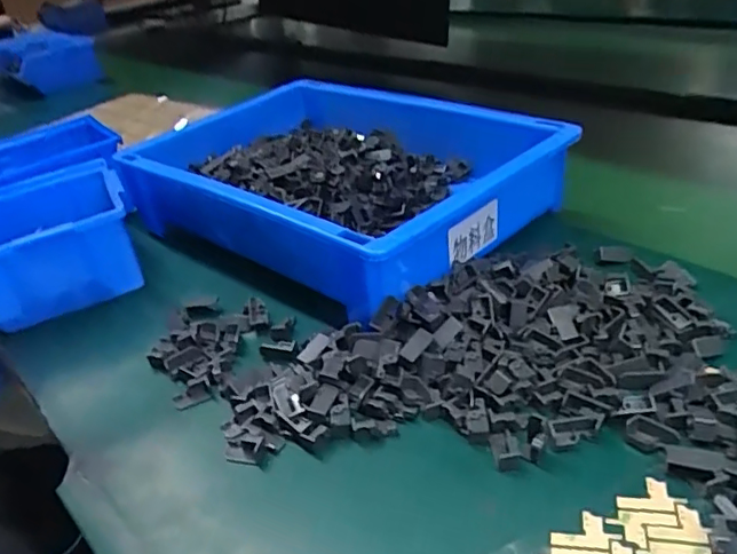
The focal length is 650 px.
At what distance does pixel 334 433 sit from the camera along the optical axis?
1.055 feet

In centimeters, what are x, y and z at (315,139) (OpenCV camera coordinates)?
(-4.1, -10.5, 49.7)

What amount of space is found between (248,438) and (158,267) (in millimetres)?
205

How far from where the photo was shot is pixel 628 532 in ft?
0.859

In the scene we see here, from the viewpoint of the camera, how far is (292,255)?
1.292ft

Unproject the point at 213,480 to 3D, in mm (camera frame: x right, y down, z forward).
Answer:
(-75, 98, 315)

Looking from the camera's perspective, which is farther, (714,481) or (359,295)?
(359,295)

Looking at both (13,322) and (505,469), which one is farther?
(13,322)

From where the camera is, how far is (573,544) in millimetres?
261

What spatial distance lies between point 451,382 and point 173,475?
0.145 meters

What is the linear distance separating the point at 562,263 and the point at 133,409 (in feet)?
0.855

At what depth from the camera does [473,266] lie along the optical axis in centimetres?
39.4

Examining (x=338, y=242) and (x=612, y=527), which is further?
(x=338, y=242)

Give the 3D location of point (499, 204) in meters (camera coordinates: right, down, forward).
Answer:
(0.083, -0.046, 0.409)

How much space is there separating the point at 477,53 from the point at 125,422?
753 millimetres

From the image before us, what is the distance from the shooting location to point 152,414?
0.354 m

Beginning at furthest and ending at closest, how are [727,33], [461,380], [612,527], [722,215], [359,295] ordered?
1. [727,33]
2. [722,215]
3. [359,295]
4. [461,380]
5. [612,527]

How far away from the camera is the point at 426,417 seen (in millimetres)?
329

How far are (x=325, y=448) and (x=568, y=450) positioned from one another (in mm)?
115

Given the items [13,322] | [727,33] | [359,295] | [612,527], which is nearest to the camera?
[612,527]

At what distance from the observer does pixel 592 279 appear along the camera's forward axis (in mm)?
376

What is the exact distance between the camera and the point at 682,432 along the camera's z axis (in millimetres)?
295

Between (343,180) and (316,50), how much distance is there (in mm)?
460
